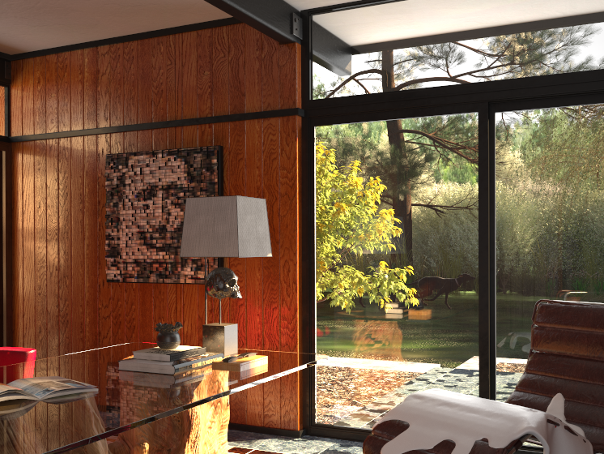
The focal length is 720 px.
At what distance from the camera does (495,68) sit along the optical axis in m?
3.92

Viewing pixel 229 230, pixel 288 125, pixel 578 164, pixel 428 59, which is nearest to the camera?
pixel 229 230

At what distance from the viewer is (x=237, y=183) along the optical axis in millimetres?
4497

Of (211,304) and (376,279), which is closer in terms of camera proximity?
(376,279)

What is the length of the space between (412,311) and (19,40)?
325 cm

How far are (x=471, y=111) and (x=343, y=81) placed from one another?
0.79 m

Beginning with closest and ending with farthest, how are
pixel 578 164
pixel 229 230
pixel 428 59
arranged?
pixel 229 230
pixel 578 164
pixel 428 59

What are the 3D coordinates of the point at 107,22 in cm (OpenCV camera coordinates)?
(-124, -130, 461)

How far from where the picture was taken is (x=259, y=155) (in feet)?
14.6

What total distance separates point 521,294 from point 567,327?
0.64 meters

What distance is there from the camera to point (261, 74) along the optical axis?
4.45m

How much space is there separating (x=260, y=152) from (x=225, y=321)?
108cm

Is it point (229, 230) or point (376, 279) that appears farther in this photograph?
point (376, 279)

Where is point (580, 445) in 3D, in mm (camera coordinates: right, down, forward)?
(1011, 791, 2591)

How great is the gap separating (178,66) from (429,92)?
1.68 m

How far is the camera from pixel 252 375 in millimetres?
2778

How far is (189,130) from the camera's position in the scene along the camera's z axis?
4664mm

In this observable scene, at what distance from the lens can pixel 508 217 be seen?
390 centimetres

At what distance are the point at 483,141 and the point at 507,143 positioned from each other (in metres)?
0.13

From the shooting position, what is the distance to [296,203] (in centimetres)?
432

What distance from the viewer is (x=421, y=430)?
2619 mm

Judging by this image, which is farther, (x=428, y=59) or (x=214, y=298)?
(x=214, y=298)

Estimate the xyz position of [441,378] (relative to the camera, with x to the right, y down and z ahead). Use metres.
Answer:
(0.78, 0.84, 3.99)
